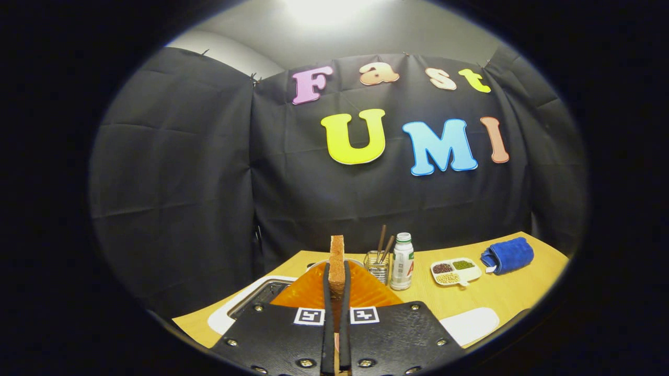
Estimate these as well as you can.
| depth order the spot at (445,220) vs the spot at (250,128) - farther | the spot at (250,128) |
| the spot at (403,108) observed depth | 70.9 cm |
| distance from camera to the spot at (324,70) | 81.6 cm |
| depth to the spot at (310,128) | 83.5 cm |
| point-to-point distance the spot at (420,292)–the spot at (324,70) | 135.8 cm |
